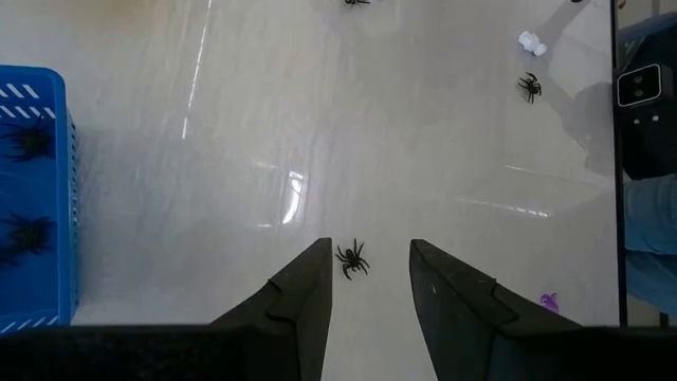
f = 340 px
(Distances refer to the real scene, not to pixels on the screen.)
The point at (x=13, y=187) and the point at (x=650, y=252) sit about 626 mm from each other.
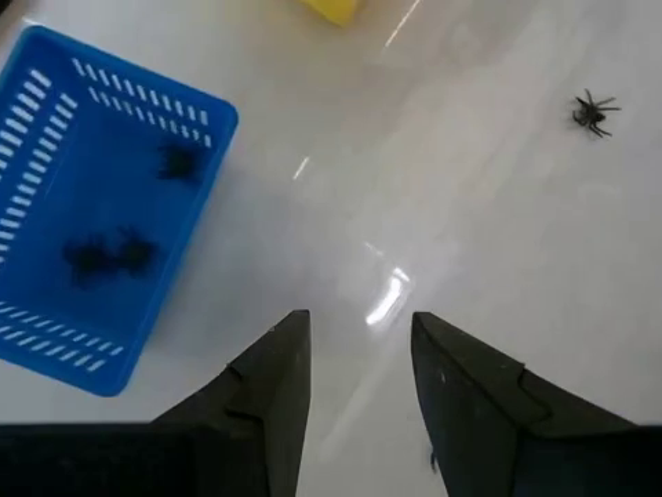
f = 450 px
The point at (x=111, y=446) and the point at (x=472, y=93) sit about 312 mm from each other.
